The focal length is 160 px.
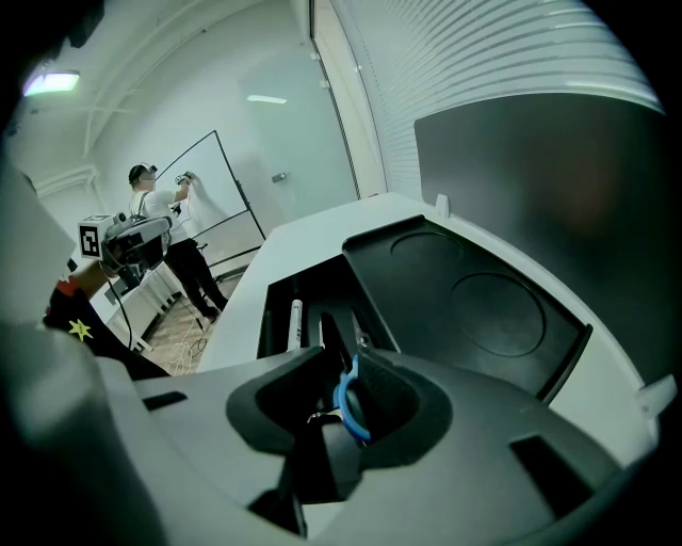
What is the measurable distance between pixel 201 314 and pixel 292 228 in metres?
1.841

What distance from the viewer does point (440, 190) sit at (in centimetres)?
35.0

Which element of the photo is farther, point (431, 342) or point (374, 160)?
point (374, 160)

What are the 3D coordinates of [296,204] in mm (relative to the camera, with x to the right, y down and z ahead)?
(-496, -766, 1738)

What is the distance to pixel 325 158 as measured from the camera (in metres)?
1.436

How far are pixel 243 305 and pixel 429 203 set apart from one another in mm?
554

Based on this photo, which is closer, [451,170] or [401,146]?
[451,170]

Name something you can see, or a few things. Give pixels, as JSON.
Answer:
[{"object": "dark upright panel", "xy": [533, 180]}]

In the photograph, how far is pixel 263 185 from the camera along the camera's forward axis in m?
1.594

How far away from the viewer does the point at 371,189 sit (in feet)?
5.752

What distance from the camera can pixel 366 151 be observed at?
5.041ft

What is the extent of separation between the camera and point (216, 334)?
25.6 centimetres

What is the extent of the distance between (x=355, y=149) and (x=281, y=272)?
64.90 inches

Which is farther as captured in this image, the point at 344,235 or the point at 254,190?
the point at 254,190

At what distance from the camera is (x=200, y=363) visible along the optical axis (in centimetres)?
20.7

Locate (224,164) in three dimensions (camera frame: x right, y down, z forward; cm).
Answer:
(-114.3, -105.1, 121.5)

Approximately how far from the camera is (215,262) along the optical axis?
6.232ft

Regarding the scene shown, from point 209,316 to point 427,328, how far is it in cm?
224.5
